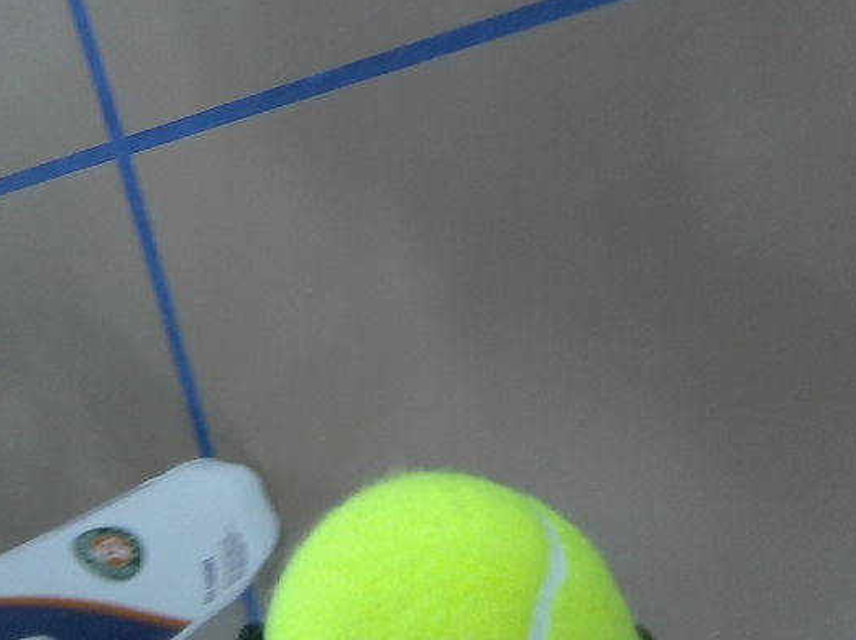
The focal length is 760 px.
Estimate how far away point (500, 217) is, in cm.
35.5
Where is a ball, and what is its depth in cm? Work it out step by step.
Position in the image: (431, 553)
Edge pixels: (293, 555), (598, 555)
Span in pixels = 598 − 293 = 305 px
True span ≈ 5.2 cm
Distance = focal length × true span / span in pixels = 760 × 5.2 / 305 = 13.0 cm
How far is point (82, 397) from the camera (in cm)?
47.4
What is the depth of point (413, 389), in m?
0.388
